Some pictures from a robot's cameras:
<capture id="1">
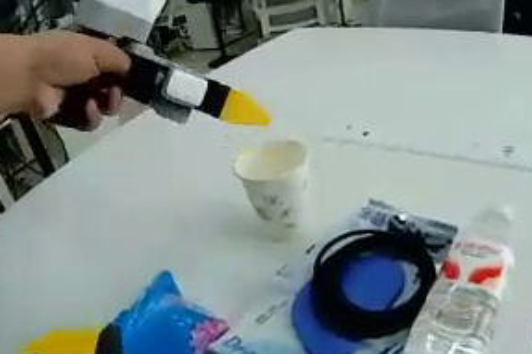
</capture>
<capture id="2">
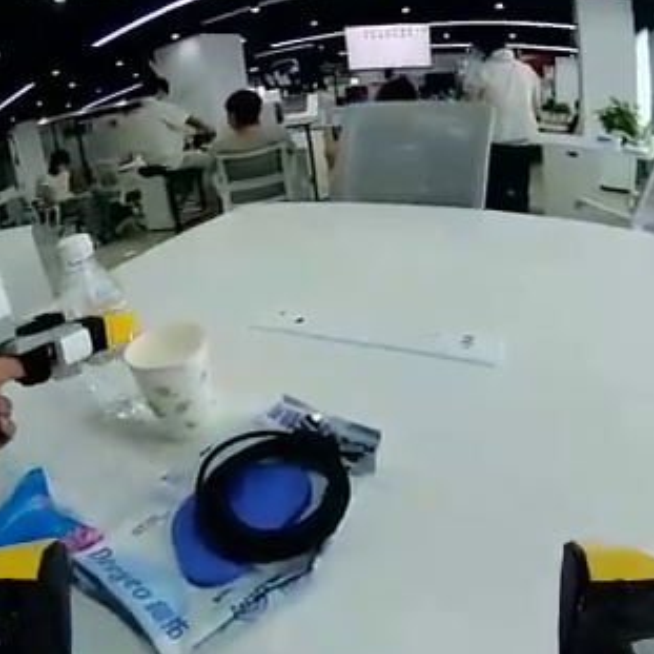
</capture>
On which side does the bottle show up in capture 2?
Left.
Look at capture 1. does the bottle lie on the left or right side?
Right.
